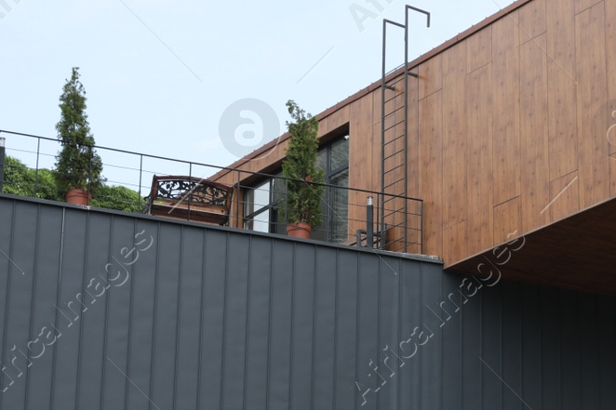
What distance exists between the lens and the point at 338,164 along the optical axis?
18515 millimetres

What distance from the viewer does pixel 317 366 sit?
46.1 ft

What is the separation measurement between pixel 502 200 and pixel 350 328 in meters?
2.19

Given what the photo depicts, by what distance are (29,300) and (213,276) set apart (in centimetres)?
190

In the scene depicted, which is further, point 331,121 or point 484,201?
point 331,121

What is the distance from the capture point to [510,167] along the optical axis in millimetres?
14548

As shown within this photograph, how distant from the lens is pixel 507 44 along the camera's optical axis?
49.7 feet

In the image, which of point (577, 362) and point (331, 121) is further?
point (331, 121)

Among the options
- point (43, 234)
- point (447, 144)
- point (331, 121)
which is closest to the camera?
point (43, 234)

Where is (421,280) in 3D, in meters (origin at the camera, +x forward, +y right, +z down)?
(14.92, 1.27, 0.84)

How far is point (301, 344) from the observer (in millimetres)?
14030

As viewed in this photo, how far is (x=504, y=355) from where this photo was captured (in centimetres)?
1497

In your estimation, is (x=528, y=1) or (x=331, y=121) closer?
(x=528, y=1)

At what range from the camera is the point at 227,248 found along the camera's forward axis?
46.2 feet

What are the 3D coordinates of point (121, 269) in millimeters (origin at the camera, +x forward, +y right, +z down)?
(13546, -1856, 650)

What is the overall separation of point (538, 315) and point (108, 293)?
5003 mm

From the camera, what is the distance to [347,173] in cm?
1804

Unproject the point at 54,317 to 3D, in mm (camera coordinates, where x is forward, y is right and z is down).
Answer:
(13093, -2436, 1096)

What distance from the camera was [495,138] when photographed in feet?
49.0

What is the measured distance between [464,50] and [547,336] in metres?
3.52

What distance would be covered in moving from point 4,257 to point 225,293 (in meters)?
2.23

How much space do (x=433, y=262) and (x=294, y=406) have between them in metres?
2.49

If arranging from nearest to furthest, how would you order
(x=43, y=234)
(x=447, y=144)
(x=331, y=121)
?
(x=43, y=234) < (x=447, y=144) < (x=331, y=121)
